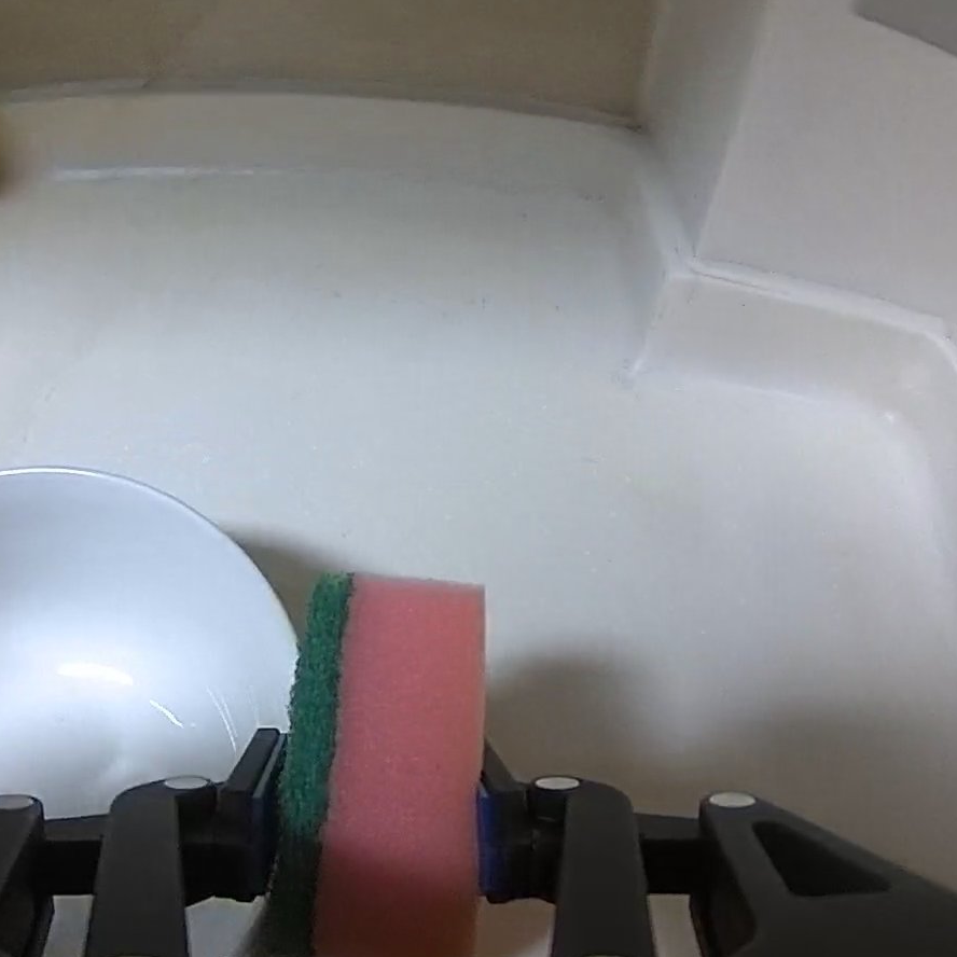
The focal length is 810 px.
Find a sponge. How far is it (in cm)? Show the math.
Pixel: (388, 702)
Endpoints: (284, 765), (478, 781)
Size in the image = √((478 - 284)² + (781 - 765)²) = 195 px
True size ≈ 2.7 cm
Depth = focal length · true size / size in the image = 810 · 2.7 / 195 = 11.2 cm
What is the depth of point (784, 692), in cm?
25.1
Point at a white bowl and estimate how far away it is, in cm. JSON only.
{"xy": [65, 638], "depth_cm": 22.5}
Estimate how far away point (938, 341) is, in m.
0.290
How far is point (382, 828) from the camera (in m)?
0.107
